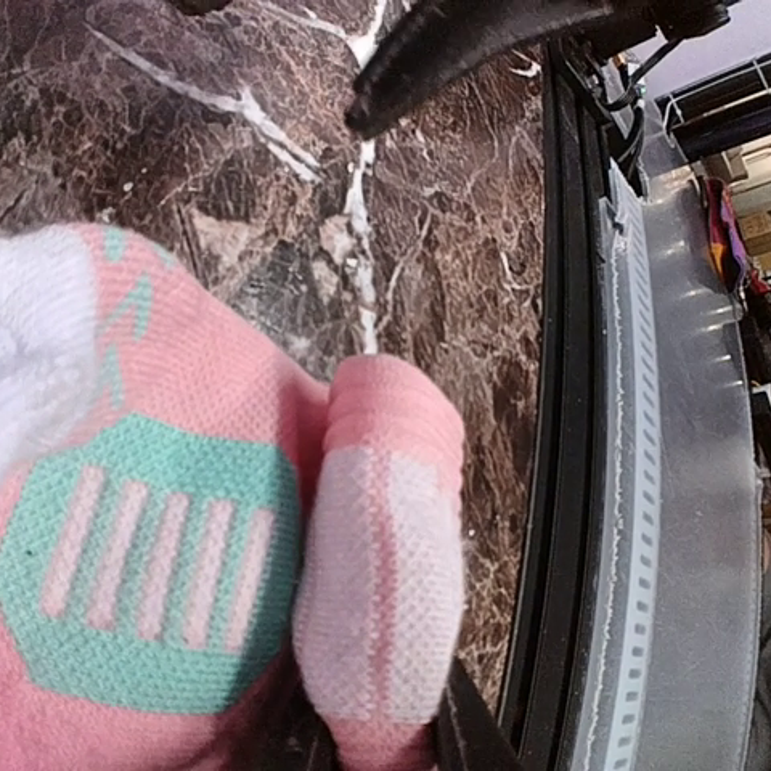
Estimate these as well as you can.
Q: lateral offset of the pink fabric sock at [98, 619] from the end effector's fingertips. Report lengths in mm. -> That's 40 mm left.
